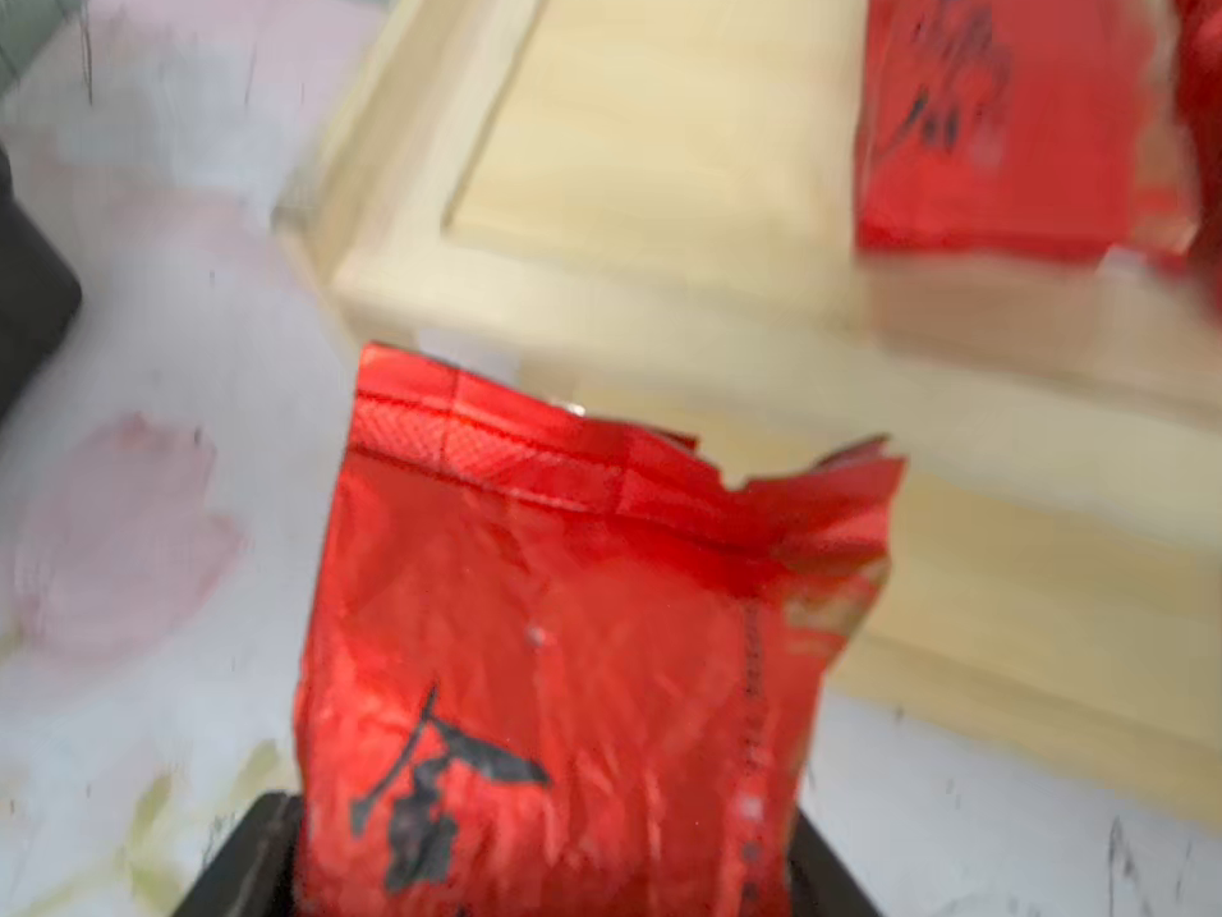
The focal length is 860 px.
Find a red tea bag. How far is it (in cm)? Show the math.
Location: (577, 628)
Edges: (297, 729), (794, 812)
Size in pixels = √((794 − 297)² + (812 − 729)²) = 504 px
Real size ≈ 4.2 cm
Distance = focal length × real size ÷ size in pixels = 860 × 4.2 ÷ 504 = 7.2 cm
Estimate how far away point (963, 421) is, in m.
0.155
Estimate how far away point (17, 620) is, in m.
0.386
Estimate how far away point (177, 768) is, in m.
0.349
